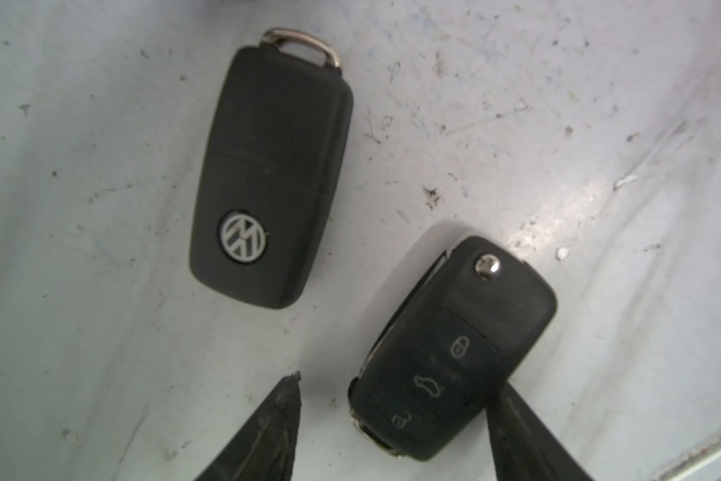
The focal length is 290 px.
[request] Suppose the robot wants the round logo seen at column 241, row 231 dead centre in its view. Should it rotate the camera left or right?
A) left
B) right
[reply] A
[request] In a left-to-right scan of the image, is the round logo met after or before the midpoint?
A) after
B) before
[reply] B
